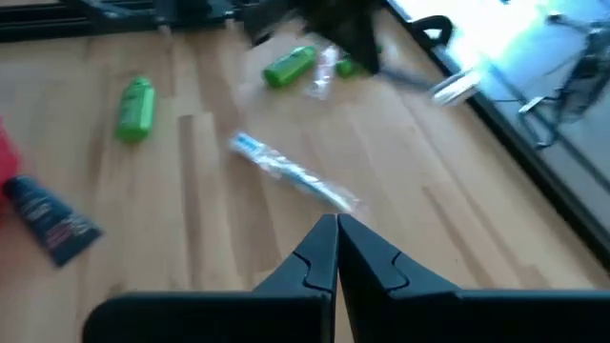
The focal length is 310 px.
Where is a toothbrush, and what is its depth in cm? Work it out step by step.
Position in the image: (291, 174)
Edge pixels: (232, 139), (355, 209)
Apparent size = √((355 − 232)² + (209 − 139)²) = 142 px
Real size ≈ 16.9 cm
Distance = focal length × real size ÷ apparent size = 310 × 16.9 ÷ 142 = 36.9 cm
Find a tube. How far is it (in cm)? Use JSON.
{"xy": [52, 221], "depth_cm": 29.4}
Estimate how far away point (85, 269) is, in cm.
28.5
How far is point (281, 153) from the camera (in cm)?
38.1
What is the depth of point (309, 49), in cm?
47.9
